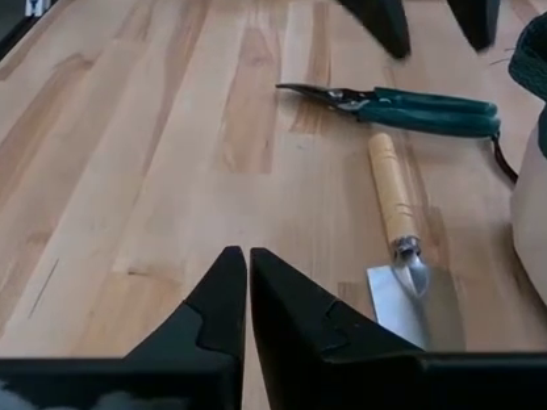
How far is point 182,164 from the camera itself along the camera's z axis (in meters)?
0.30

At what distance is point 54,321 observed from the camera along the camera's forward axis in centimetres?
21.9

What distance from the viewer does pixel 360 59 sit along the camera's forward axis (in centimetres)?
40.8

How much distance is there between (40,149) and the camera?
30.3 centimetres

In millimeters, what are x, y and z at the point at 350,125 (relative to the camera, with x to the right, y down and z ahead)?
(59, -62, 343)

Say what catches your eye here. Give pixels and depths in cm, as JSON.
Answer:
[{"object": "green-handled pruner", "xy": [413, 105], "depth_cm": 33.7}]

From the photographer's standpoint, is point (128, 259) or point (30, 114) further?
point (30, 114)

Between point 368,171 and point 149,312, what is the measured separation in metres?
0.18

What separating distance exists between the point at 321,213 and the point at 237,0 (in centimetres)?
32.0

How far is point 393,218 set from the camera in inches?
10.81

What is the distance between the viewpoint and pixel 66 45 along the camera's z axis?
40.4 cm

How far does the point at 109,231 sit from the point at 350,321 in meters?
0.22

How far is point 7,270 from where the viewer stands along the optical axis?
0.23 metres

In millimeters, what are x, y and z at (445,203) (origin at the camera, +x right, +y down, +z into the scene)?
(110, -1, 294)

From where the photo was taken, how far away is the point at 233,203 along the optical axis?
0.28 metres

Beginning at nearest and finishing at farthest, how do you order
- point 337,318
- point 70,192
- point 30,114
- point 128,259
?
point 337,318, point 128,259, point 70,192, point 30,114

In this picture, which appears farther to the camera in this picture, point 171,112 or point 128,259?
point 171,112

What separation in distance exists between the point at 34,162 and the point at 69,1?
0.912 ft
